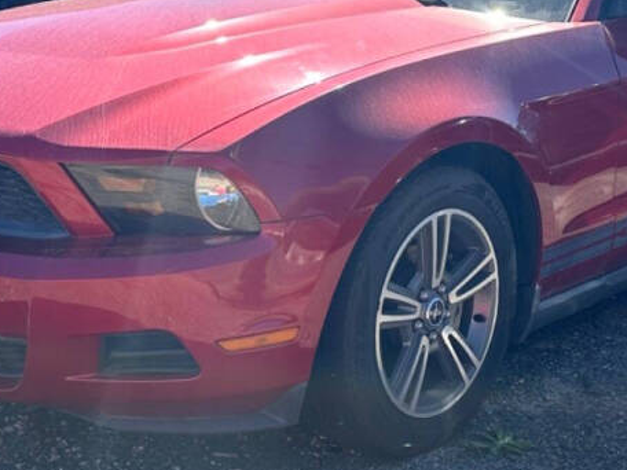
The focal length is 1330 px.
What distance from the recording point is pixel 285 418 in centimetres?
304

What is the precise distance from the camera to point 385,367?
3.27 metres

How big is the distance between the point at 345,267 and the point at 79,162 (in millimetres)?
660

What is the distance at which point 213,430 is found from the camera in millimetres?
2969

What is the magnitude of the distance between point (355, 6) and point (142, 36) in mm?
681

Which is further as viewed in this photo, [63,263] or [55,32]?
[55,32]

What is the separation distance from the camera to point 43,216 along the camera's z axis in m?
2.91

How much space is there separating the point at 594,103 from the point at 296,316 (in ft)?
4.23

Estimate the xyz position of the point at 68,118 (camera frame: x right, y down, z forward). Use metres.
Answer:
(-0.53, -0.25, 2.88)

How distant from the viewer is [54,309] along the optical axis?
282cm

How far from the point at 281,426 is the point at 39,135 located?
2.82ft

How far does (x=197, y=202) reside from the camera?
9.31 feet

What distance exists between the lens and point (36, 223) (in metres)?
2.91

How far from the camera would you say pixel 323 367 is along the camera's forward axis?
3.09m

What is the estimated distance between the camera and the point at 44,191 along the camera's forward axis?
285 centimetres

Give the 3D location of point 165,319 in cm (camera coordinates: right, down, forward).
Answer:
(-31, 18, 282)

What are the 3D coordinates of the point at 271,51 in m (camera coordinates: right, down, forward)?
(-0.10, -0.44, 3.20)

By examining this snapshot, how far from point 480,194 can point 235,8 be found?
0.87 meters

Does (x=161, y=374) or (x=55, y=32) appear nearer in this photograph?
(x=161, y=374)

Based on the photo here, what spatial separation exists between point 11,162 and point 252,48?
2.26ft
